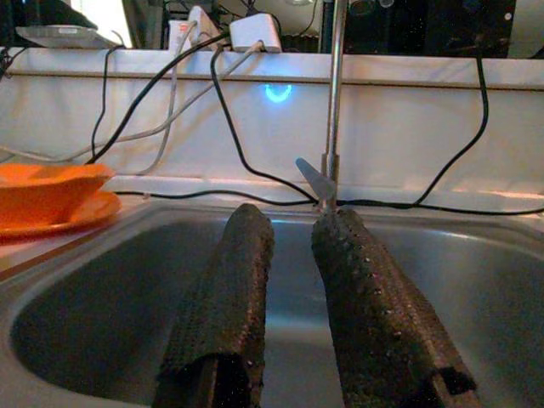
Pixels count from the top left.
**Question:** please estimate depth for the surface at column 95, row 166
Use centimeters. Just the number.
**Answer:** 45.0

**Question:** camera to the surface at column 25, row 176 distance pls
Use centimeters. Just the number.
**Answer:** 43.6

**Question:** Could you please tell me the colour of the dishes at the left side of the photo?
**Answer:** The dishes at the left are orange.

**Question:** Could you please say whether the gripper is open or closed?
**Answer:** The gripper is open, with a gap between its two fingers.

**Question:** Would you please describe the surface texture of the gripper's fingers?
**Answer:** The gripper's fingers have a rough, bumpy texture.

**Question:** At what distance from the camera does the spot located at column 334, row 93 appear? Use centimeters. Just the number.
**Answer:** 46.8

